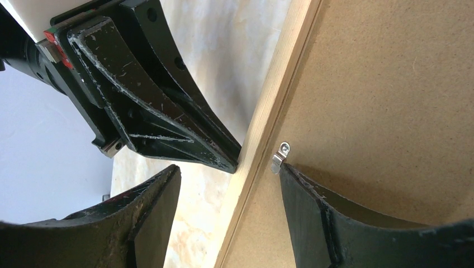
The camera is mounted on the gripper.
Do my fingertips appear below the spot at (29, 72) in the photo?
Yes.
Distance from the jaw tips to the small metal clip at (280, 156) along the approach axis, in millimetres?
Roughly 14 millimetres.
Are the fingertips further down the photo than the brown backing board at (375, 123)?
Yes.
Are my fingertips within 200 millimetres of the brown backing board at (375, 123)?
yes
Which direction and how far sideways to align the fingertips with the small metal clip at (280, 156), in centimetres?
Should be 3.3 centimetres right.
